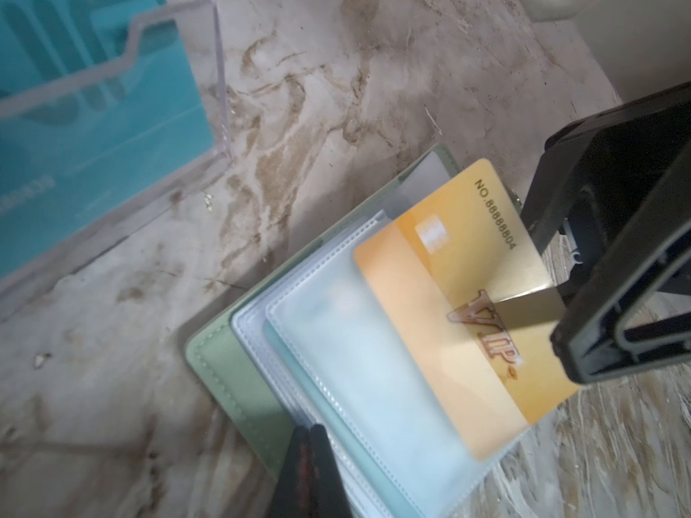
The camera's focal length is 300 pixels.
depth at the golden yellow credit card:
0.100 m
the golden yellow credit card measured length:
0.080 m
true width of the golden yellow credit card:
0.052 m
